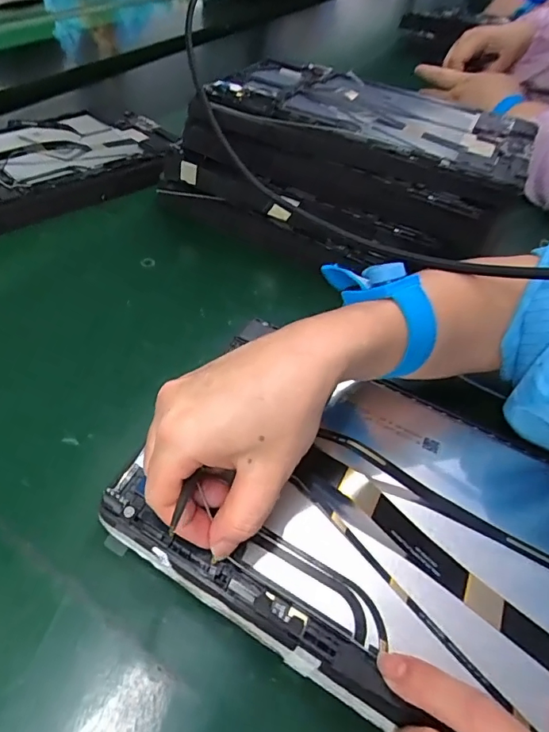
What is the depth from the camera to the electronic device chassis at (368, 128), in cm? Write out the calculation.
Edge pixels: (205, 86), (526, 174)
Real size across the line of sight ≈ 26.5 cm
Size in the image = sqrt((526 - 205)^2 + (174 - 86)^2) = 333 px
Focal length ≈ 470 px
Depth = focal length * real size / size in the image = 470 * 26.5 / 333 = 37.4 cm
